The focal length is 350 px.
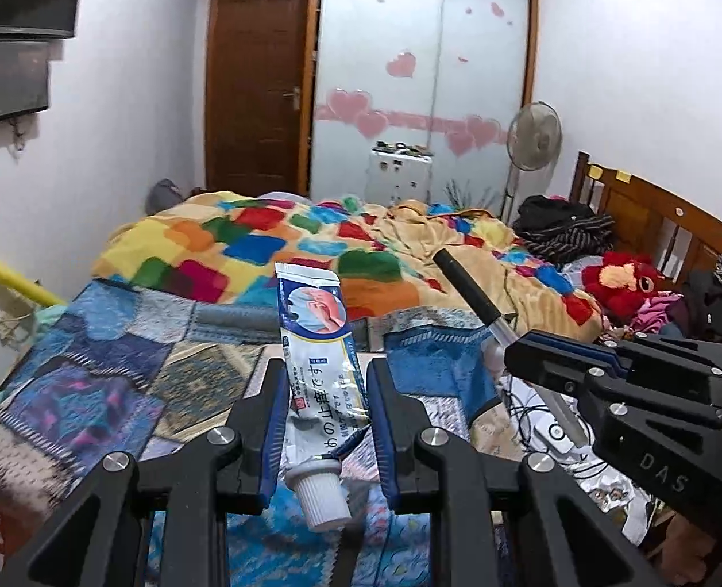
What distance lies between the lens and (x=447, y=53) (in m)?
1.87

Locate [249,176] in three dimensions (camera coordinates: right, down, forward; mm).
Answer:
(-931, -986, 2765)

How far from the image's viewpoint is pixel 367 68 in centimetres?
189.2

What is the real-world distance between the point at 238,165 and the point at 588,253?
2622 mm

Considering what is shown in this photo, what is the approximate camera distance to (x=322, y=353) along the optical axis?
121 mm

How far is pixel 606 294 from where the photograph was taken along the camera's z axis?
100.3 cm

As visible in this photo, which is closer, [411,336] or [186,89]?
[411,336]

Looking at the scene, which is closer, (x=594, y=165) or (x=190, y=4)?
(x=594, y=165)

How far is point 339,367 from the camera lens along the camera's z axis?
0.12m

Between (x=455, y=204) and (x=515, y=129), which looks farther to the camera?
(x=455, y=204)

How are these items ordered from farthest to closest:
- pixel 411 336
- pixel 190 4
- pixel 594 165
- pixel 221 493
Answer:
pixel 190 4 > pixel 594 165 > pixel 411 336 > pixel 221 493

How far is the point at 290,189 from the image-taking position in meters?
2.82

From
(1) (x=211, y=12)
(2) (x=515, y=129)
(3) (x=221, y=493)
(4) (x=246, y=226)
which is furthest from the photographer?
(1) (x=211, y=12)

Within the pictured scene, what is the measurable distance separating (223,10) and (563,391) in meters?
3.19

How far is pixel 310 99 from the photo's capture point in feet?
6.43

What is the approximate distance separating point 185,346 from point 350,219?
775 mm

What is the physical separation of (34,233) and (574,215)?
2.22 metres

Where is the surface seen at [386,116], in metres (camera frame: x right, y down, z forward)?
(0.180, -1.123, 2.062)

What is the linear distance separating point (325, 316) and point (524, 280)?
0.94 meters

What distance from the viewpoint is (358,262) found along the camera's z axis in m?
0.80

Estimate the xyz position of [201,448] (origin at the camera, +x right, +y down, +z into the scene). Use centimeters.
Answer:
(-3.6, 3.7, 7.1)

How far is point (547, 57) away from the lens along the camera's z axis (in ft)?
5.63

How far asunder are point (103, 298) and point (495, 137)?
7.976 ft
